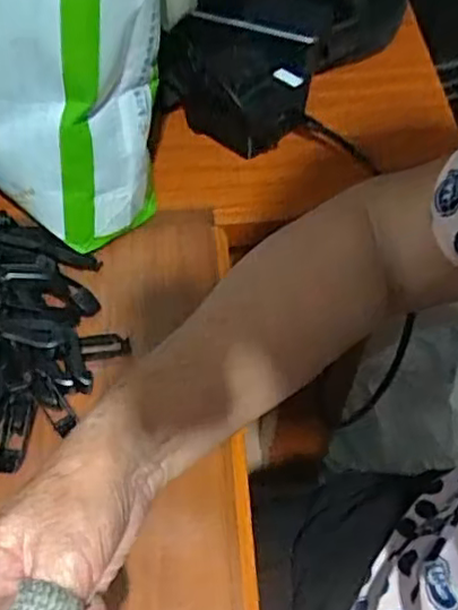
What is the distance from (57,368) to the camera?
1.468 ft

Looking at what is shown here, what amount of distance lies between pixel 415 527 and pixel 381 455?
0.630 metres

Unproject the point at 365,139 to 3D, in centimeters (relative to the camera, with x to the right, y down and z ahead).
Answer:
(11.7, -14.2, 66.7)

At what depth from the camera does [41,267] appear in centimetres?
50.3

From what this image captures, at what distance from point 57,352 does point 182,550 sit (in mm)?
156

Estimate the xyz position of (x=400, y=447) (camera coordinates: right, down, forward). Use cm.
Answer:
(26.2, 22.8, 108.2)

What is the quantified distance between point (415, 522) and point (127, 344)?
235 millimetres

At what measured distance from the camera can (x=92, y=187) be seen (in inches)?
19.95

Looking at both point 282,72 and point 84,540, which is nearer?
point 84,540

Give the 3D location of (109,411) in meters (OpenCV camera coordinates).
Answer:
(-0.053, 0.047, 0.287)

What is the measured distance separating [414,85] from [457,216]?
40.5cm

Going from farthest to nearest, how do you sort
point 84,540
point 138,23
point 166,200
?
point 166,200 → point 138,23 → point 84,540

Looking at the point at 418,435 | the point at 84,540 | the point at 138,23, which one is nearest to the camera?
the point at 84,540

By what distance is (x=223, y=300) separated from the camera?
35.7 cm

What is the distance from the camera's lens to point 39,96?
458mm

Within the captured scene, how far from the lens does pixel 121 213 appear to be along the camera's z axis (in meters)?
0.533

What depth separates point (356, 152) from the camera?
25.96 inches

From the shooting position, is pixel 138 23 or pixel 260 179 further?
pixel 260 179

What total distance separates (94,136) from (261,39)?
0.773ft

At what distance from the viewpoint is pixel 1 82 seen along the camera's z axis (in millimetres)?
450

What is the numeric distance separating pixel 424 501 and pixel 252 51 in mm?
401

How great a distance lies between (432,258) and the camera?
0.383 metres

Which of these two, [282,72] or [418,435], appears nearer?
[282,72]
